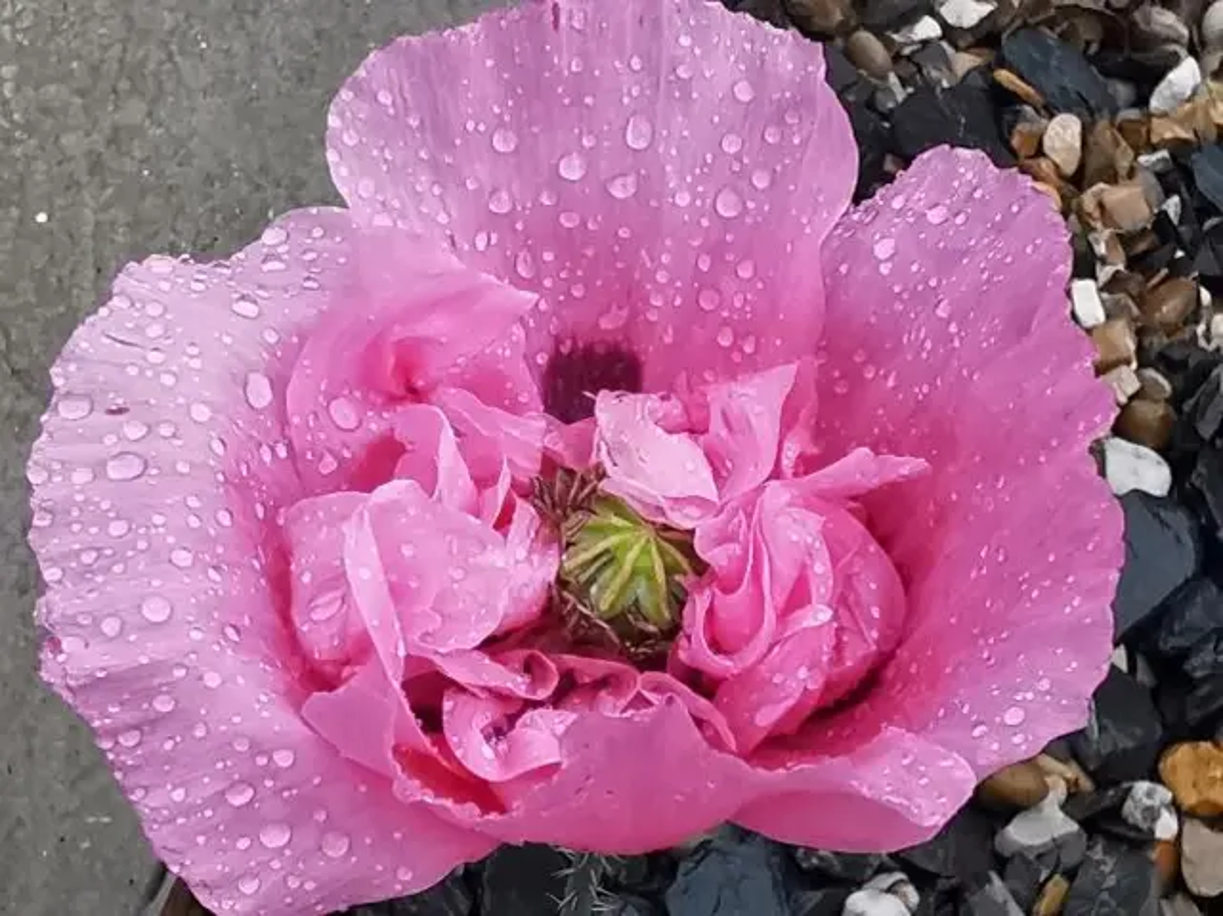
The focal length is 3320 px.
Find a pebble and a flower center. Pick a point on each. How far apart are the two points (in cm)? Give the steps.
Pebble: at (1040, 828), depth ≈ 38.7 cm
Flower center: at (616, 568), depth ≈ 31.6 cm
Difference in the image plane ≈ 5.9 cm
Depth difference = 38.7 - 31.6 = 7.1 cm
Straight-line distance = √(difference in the image plane² + depth difference²) = √(5.9² + 7.1²) = 9.2 cm
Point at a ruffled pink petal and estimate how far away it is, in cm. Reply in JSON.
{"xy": [985, 448], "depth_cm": 31.3}
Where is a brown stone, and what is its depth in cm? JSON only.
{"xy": [1013, 786], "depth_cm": 38.5}
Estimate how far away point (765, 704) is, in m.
0.31
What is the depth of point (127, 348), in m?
0.31
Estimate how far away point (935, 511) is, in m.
0.32
